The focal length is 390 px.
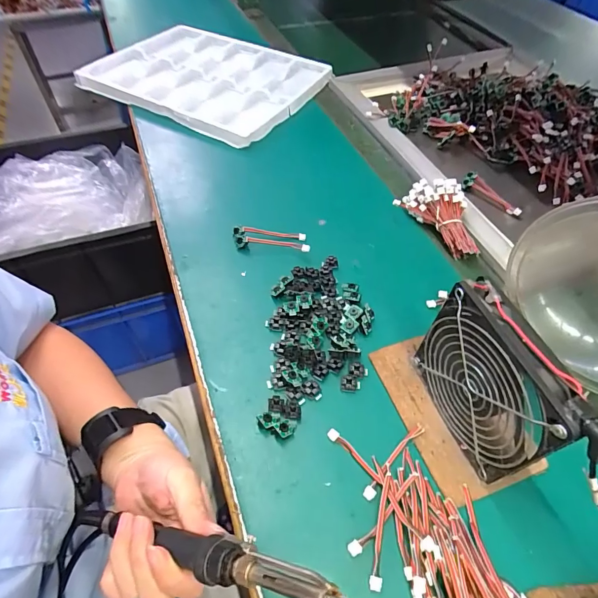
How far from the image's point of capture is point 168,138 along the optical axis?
0.60m

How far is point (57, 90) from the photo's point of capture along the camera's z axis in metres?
2.00

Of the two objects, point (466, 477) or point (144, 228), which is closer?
point (466, 477)

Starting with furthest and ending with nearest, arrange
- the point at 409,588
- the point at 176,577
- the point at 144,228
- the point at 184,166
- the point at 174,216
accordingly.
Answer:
the point at 144,228 > the point at 184,166 > the point at 174,216 > the point at 409,588 > the point at 176,577

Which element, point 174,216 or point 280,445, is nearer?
point 280,445

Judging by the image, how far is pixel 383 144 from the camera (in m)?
0.60

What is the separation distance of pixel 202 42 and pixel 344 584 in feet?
2.98

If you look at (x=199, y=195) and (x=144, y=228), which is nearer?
(x=199, y=195)

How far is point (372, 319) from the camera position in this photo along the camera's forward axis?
400mm

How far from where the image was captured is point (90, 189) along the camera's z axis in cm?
90.4

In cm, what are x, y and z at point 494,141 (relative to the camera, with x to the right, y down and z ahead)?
(29.7, -23.8, 59.6)

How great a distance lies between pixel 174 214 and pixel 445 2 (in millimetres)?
1028

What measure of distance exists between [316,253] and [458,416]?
9.02 inches

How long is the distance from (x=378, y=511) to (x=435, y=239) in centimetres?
31.9

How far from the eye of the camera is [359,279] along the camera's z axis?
45.4cm

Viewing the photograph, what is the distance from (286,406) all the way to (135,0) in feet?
4.25

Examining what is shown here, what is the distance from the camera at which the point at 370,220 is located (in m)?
0.50

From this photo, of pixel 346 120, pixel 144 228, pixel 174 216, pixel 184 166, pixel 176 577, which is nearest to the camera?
pixel 176 577

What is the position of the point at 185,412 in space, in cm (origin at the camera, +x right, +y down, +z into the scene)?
(-15.4, 15.4, 53.0)

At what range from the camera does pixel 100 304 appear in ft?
3.13

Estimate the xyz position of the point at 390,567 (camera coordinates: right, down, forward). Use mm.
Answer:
(65, 190, 277)

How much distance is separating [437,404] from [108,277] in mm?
849

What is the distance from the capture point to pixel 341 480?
31.1 cm
